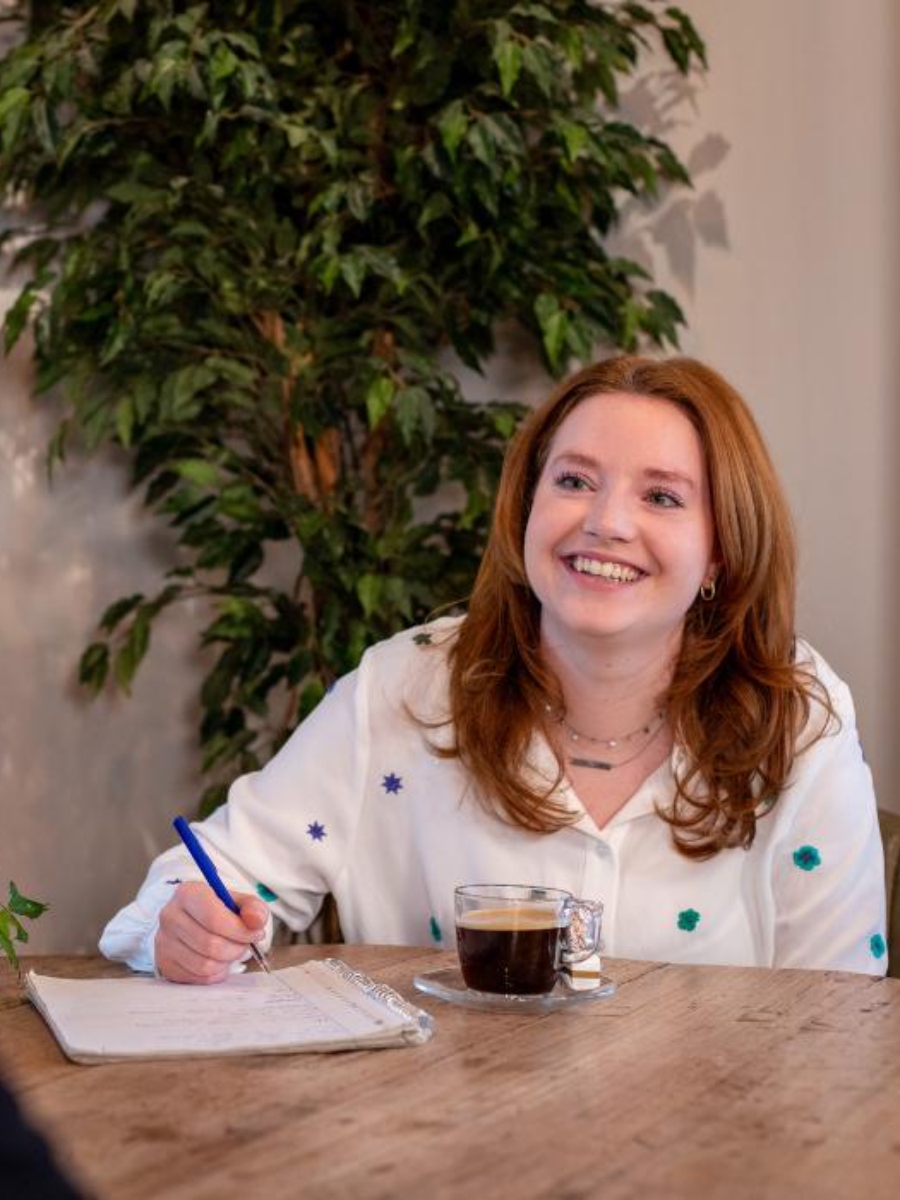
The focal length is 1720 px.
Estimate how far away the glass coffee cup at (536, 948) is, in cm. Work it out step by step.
Edges: (456, 940), (600, 940)
Real size: about 12.1 cm
Size in pixels = 600 - 456 = 144 px
Depth = focal length * real size / size in pixels = 1720 * 12.1 / 144 = 144.5 cm
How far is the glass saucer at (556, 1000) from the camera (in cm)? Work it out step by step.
Edges: (412, 983), (613, 993)
Real size: about 16.9 cm
Size in pixels = sqrt((613 - 412)^2 + (993 - 983)^2) = 201 px
Depth = focal length * real size / size in pixels = 1720 * 16.9 / 201 = 144.6 cm
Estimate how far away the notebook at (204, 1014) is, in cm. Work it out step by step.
Edges: (40, 1017), (413, 1004)
Real size: about 29.9 cm
Size in pixels = sqrt((413 - 40)^2 + (1017 - 1004)^2) = 373 px
Depth = focal length * real size / size in pixels = 1720 * 29.9 / 373 = 137.9 cm
